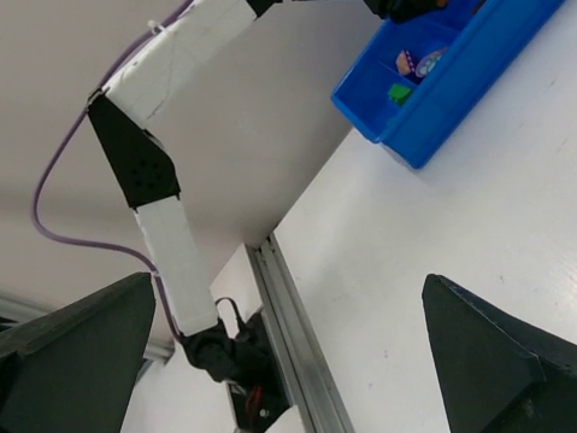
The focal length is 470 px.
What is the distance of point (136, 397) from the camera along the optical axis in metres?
1.073

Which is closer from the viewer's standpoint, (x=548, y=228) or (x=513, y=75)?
(x=548, y=228)

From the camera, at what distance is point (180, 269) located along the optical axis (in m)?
0.593

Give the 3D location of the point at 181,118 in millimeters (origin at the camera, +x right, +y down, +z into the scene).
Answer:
(-178, -163, 797)

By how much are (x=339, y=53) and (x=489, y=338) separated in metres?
0.777

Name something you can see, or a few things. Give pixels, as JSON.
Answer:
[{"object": "green block", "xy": [398, 92]}]

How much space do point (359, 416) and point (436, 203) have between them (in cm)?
27.2

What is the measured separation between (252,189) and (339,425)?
1.544ft

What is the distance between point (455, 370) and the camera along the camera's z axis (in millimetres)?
114

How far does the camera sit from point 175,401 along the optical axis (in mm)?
915

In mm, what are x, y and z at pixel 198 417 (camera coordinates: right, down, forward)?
(-156, 349, 818)

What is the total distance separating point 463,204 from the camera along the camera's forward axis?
1.803 feet

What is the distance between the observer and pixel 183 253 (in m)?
0.588

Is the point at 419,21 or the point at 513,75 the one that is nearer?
the point at 513,75

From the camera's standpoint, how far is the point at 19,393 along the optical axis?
82 millimetres

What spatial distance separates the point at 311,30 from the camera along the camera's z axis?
2.555 feet

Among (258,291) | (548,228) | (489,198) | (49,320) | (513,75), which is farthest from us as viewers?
(258,291)

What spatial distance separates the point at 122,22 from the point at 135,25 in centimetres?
1.9
